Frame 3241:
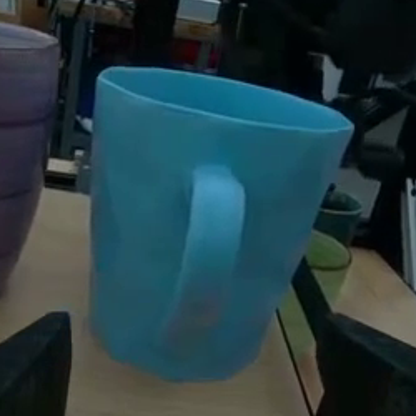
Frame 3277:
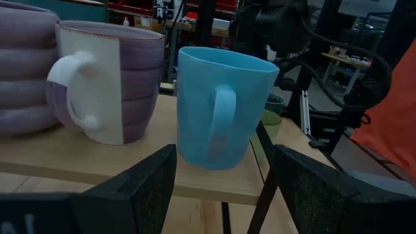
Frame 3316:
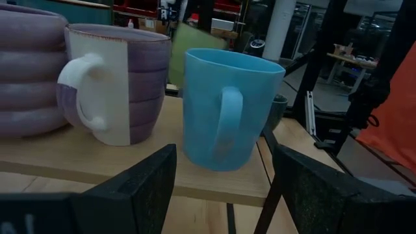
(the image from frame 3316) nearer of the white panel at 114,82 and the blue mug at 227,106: The blue mug.
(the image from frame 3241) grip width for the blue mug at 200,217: 3.0 in.
